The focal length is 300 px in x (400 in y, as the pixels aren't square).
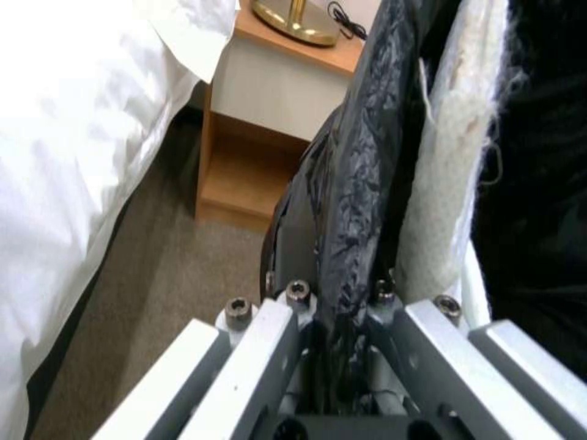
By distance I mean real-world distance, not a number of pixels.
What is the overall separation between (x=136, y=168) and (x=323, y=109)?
18.02 inches

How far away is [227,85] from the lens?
26.47 inches

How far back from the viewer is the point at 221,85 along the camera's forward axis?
672 mm

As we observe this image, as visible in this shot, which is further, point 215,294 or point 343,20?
point 343,20

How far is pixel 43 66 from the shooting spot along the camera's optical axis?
0.203 meters

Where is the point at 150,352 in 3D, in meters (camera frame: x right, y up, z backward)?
(-0.292, -0.210, -0.618)

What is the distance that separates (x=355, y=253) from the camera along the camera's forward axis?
0.086m

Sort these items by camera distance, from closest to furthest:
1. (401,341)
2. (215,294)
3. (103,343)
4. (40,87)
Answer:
(401,341) → (40,87) → (103,343) → (215,294)

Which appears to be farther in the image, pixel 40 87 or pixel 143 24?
pixel 143 24

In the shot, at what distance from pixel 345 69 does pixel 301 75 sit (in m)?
0.096

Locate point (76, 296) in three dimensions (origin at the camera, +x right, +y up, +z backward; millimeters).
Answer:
(-203, -55, -280)

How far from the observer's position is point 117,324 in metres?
0.629

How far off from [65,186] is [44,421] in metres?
0.469

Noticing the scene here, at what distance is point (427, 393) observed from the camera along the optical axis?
76mm

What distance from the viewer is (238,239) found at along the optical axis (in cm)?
87.1

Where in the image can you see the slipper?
(452,153)

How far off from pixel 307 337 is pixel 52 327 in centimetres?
24.2

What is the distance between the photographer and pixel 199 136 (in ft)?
3.576
